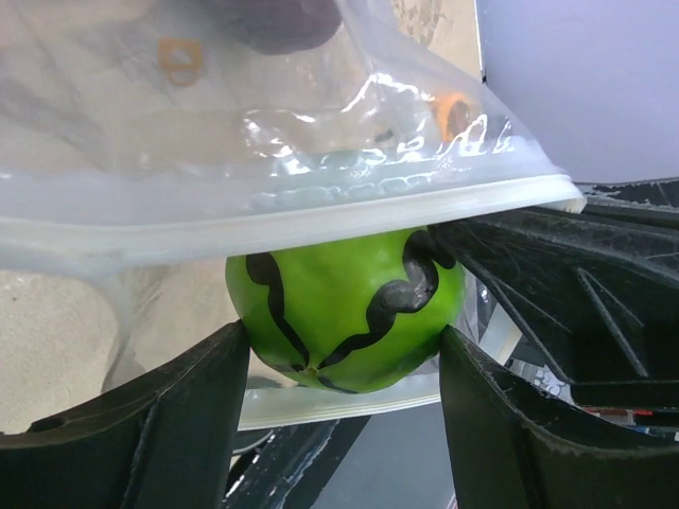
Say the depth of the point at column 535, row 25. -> Estimated at 0.52 m.
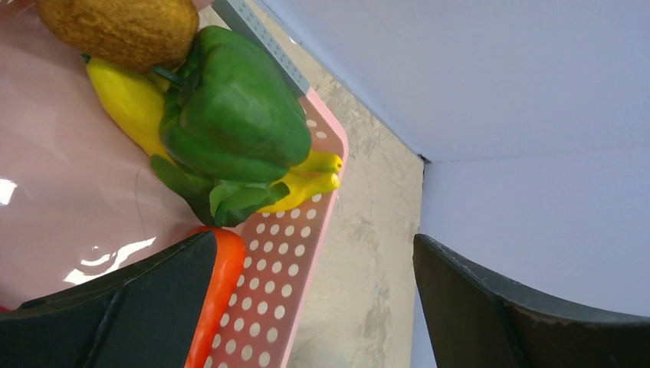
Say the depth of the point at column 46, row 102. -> Estimated at 0.18 m.
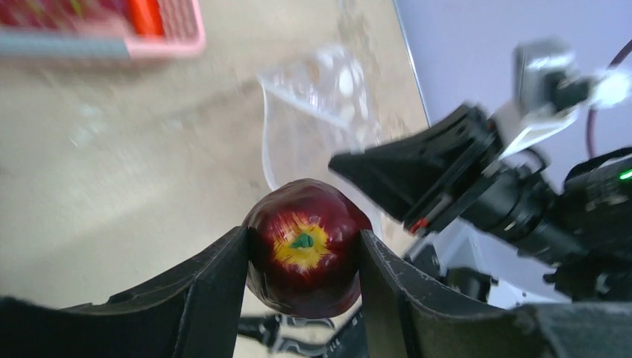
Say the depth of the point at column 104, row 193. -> Estimated at 0.29 m.
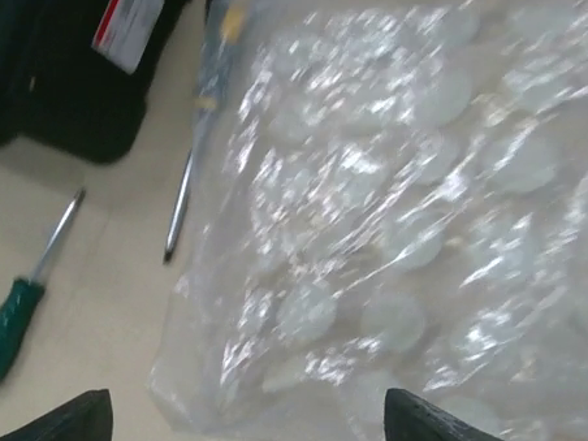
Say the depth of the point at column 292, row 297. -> Estimated at 0.31 m.
